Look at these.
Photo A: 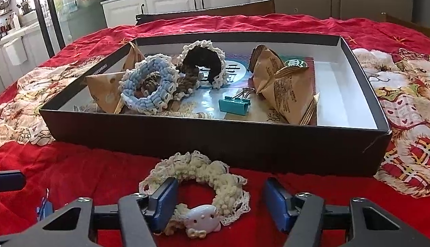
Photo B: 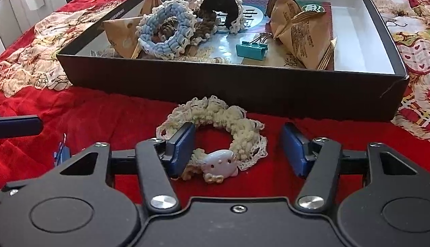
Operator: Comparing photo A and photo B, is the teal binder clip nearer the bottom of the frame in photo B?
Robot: No.
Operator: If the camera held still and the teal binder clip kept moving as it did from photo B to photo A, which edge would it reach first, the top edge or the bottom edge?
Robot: The bottom edge.
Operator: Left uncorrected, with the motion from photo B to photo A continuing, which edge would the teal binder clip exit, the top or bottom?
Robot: Bottom.
